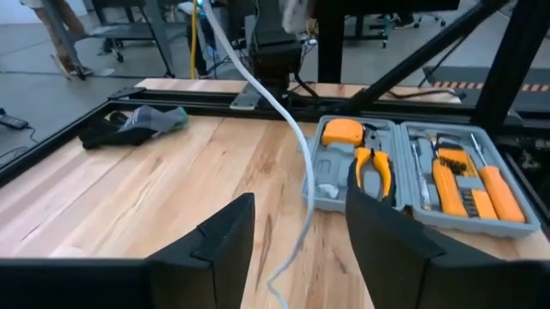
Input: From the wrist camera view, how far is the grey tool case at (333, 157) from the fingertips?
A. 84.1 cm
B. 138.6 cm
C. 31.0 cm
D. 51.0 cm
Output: C
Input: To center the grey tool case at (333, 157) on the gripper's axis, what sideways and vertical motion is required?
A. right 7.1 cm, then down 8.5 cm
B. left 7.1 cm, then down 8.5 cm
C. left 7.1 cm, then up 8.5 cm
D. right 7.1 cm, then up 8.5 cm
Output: A
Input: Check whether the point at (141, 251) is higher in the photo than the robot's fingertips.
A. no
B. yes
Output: A
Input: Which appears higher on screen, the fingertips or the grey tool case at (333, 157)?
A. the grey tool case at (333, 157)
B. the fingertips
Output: A
